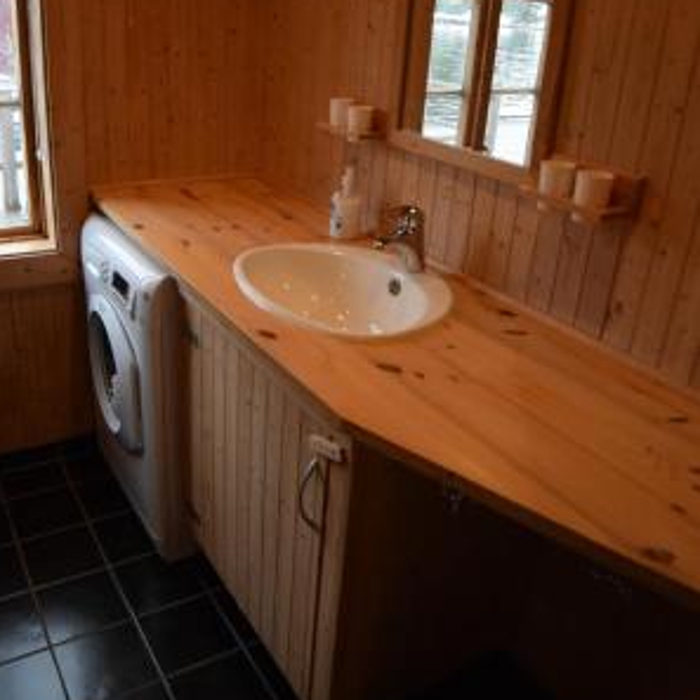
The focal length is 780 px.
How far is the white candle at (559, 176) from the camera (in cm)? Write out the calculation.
Endpoints: (557, 157), (557, 199)
Actual size ≈ 8.6 cm
Apparent size = 199 - 157 = 42 px
Distance = focal length · actual size / apparent size = 780 · 8.6 / 42 = 159.7 cm
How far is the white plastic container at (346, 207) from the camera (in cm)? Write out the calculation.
Endpoints: (347, 166), (343, 239)
Actual size ≈ 20.7 cm
Apparent size = √((347 - 343)² + (239 - 166)²) = 73 px
Distance = focal length · actual size / apparent size = 780 · 20.7 / 73 = 221.2 cm
